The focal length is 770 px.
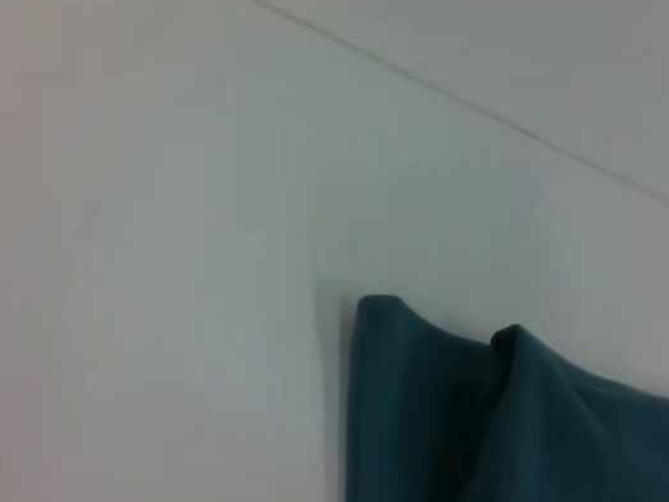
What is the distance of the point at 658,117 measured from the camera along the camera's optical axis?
427mm

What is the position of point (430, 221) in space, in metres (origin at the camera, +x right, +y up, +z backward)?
(0.036, 0.011, -0.292)

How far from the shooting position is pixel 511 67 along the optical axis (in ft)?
1.242

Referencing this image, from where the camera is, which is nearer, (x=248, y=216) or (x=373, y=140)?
(x=248, y=216)

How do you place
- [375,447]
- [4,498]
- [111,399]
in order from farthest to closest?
[375,447]
[111,399]
[4,498]

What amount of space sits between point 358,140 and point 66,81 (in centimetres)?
10.8

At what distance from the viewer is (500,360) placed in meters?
0.271

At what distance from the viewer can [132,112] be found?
9.76 inches

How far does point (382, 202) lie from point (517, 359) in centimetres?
7.3

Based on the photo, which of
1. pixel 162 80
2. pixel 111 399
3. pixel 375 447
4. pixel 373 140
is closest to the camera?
pixel 111 399

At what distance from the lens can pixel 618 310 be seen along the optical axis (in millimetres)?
322

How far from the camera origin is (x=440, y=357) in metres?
0.258

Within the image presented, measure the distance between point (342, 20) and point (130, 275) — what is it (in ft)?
0.542

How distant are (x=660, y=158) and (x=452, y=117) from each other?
0.445 ft

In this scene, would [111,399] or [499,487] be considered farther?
[499,487]

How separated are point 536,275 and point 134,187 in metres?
0.160

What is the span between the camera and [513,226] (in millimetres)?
316

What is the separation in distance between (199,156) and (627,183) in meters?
0.221

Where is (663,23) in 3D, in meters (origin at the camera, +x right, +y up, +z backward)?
(0.201, 0.140, -0.495)

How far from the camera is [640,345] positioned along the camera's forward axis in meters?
0.317

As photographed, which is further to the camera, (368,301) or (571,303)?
(571,303)

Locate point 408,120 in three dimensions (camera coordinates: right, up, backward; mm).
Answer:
(30, 53, -318)

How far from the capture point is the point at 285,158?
27.2cm
